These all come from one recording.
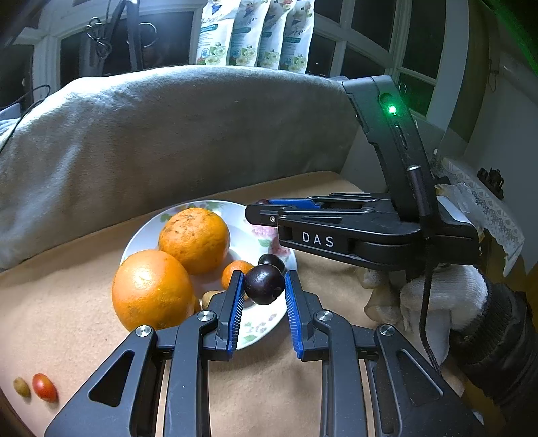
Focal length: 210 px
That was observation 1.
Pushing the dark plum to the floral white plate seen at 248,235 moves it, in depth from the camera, farther
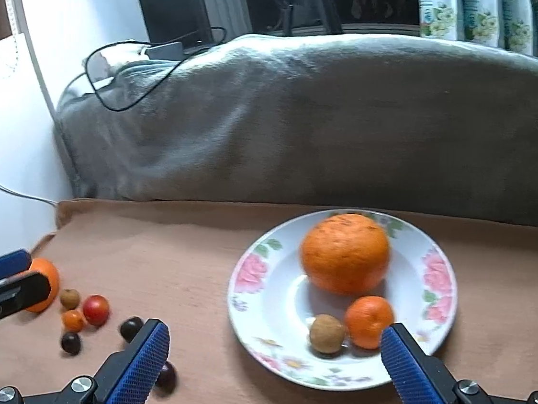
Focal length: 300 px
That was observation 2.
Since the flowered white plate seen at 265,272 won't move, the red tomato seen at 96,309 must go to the right in the image to meet it.
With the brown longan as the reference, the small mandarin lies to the left in the picture.
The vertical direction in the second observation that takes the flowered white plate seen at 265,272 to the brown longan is down.
